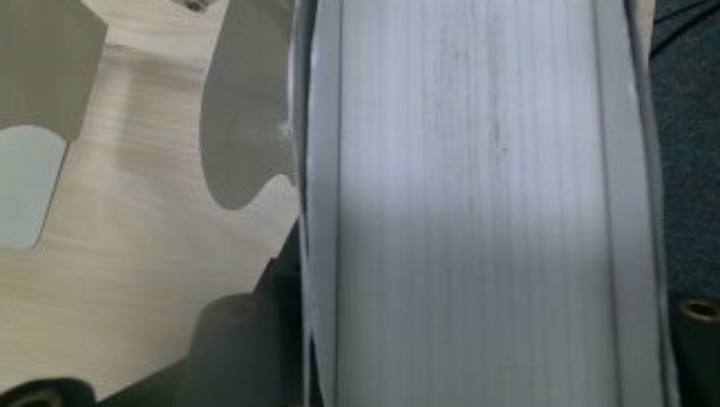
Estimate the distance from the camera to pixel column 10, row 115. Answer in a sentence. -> It's roughly 24.3 cm from the lens.
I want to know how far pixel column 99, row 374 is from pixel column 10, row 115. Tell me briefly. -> About 15.1 cm.
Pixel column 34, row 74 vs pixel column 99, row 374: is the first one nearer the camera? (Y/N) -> Y
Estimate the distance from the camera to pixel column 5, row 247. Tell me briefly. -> Around 30.7 cm.
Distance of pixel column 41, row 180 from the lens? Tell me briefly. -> Close to 31.1 cm.
